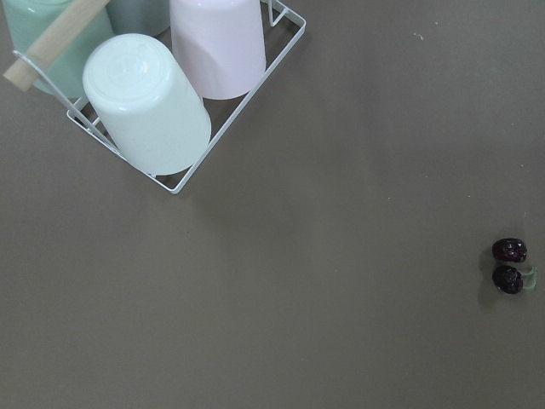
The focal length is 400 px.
| real distance pixel (x=348, y=303) to pixel (x=310, y=350) | 5.7 centimeters. |
| pixel (x=509, y=177) z distance from camera | 41.3 centimeters. |
| depth of pixel (x=524, y=76) | 43.4 centimeters. |
| pixel (x=186, y=342) camera distance | 36.7 centimeters. |
| measured depth of pixel (x=348, y=303) | 38.1 centimeters. |
| lens-to-pixel (x=310, y=350) distance | 37.2 centimeters. |
